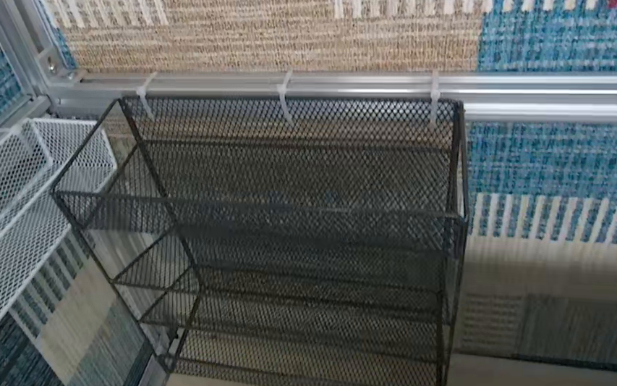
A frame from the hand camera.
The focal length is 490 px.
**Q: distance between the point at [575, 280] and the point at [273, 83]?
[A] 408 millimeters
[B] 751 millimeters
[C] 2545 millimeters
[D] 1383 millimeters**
[A]

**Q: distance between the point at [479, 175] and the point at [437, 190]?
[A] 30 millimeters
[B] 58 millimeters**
[B]

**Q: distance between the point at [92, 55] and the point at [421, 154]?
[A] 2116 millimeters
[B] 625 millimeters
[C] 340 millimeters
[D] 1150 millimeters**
[C]

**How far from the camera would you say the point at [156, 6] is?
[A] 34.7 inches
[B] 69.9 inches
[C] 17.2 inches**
[C]

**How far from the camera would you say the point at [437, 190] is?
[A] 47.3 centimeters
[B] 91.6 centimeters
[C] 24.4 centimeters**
[A]

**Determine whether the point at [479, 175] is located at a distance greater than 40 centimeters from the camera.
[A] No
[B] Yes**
[B]

